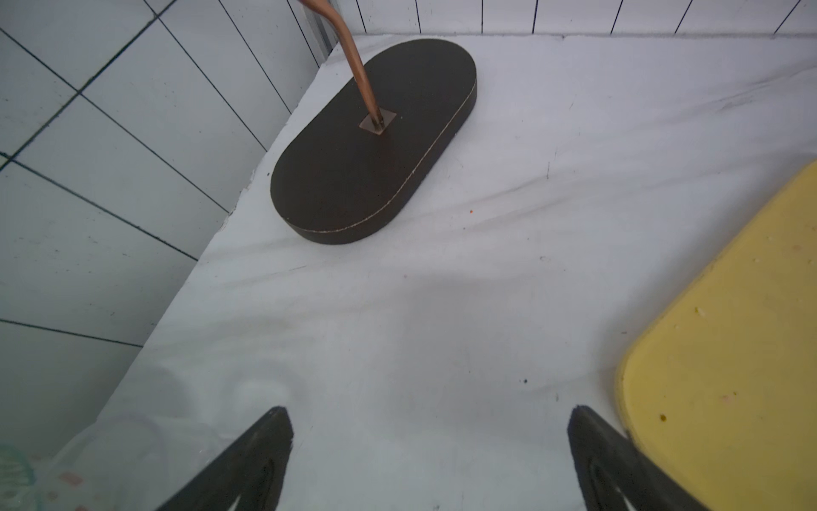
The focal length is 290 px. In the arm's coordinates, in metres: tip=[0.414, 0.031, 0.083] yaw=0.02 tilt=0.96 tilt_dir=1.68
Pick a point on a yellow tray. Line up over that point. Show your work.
Yellow tray: at (716, 380)
Where the gripper would land: (436, 418)
Offset right in the image ≈ 0.137 m
Offset up in the image ≈ 0.015 m
Image right, in the arm's axes = (cos(yaw), sin(yaw)) = (cos(0.02), sin(0.02)) = (1.000, 0.020)
Image up, in the arm's axes = (-sin(yaw), cos(yaw)) = (-0.020, 1.000)
Move = offset right × image right + offset up × image up = 0.137 × (1.000, 0.020) + 0.015 × (-0.020, 1.000) = (0.137, 0.018) m
Target = tip + move = (0.414, 0.031) + (0.137, 0.018) = (0.551, 0.049) m
Length of the move = √(0.137² + 0.018²) = 0.138 m
Lined up before moving (within 0.02 m)? 0.138 ≥ 0.02, so no
